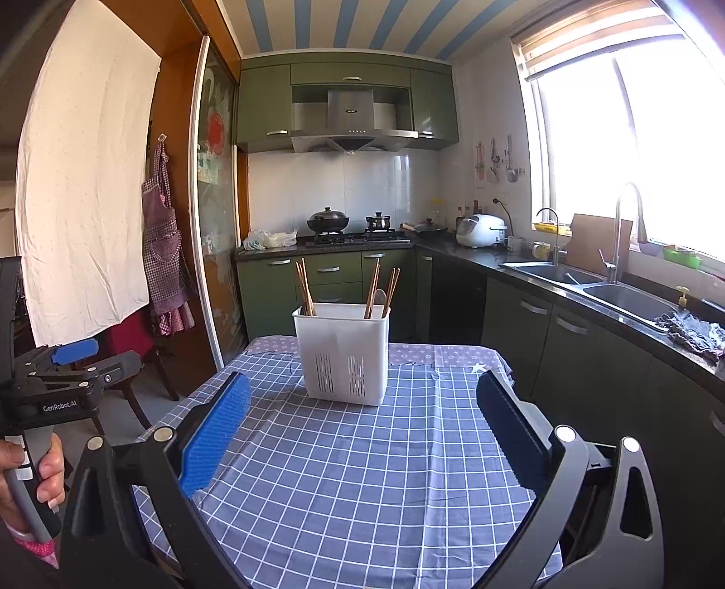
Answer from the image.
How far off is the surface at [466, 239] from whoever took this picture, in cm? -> 164.7 centimeters
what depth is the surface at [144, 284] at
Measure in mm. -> 1078 millimeters
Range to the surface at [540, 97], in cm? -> 116.2 centimeters
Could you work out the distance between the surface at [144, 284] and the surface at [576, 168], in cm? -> 236.7 centimeters
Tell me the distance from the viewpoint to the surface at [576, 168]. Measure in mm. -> 1077 millimeters
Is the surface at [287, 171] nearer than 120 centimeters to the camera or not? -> nope
